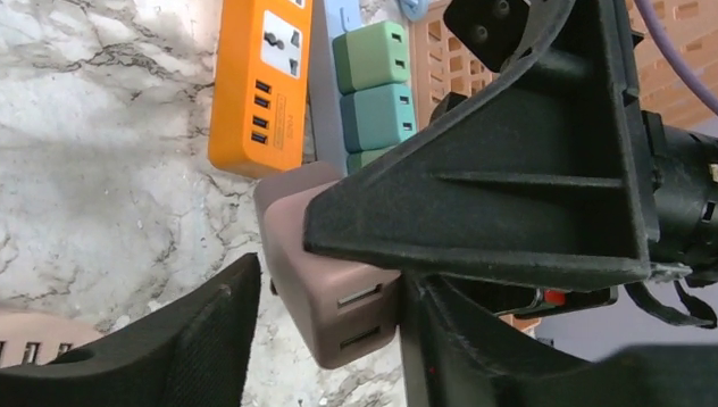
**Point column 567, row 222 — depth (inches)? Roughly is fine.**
I'd estimate 5 inches.

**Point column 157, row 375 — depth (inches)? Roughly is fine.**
I'd estimate 3 inches.

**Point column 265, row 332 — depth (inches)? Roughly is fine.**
I'd estimate 12 inches.

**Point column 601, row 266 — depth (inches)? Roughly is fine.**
I'd estimate 5 inches.

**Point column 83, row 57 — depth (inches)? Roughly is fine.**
I'd estimate 9 inches.

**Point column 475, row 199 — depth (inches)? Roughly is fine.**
I'd estimate 5 inches.

